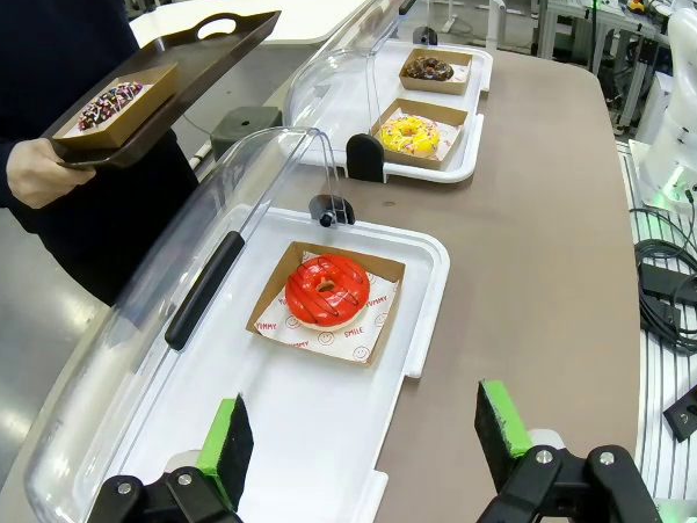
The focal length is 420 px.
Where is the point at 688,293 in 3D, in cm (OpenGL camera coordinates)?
(60.4, -5.4, -57.0)

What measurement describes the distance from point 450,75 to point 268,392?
2.146ft

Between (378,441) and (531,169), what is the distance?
0.467 meters

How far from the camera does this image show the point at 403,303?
46.3 cm

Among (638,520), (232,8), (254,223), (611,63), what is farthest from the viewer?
(611,63)

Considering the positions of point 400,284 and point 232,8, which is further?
point 232,8

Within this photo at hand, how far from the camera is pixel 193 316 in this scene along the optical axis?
25.9 cm

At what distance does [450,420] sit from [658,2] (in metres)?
2.347

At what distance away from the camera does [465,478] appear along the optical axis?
0.349 metres

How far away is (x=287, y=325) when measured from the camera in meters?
0.459

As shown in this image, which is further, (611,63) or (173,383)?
(611,63)

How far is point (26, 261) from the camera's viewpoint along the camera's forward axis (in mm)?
1913

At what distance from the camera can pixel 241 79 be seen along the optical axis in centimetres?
222.1

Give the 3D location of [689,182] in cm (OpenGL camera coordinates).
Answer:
(71.2, 17.0, -65.9)

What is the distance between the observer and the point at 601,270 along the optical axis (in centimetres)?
47.5

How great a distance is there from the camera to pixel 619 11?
4.721 ft

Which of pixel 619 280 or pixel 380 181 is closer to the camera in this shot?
pixel 619 280

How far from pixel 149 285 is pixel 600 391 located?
45.5 cm

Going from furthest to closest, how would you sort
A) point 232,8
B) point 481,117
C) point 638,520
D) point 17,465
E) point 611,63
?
point 611,63
point 232,8
point 481,117
point 17,465
point 638,520

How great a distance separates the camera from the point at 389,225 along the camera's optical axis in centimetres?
55.4

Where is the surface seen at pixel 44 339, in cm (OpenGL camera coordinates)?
(-141.3, -35.2, -156.5)

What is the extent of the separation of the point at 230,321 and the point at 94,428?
25.2cm

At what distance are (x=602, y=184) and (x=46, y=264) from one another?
2416 millimetres
